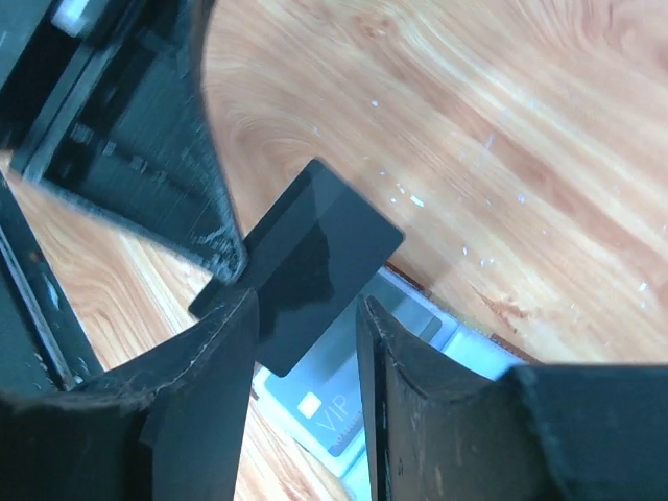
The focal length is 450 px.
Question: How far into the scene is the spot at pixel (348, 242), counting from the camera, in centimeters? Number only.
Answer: 18.8

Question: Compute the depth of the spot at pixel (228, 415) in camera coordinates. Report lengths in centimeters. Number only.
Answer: 10.4

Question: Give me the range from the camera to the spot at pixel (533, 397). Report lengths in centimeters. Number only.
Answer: 3.3

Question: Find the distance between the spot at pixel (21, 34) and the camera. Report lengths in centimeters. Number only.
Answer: 12.2

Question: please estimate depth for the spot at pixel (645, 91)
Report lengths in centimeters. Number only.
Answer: 23.6

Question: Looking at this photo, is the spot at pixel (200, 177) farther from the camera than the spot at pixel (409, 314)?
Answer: No.

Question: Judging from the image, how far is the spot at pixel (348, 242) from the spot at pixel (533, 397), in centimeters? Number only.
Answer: 15.6

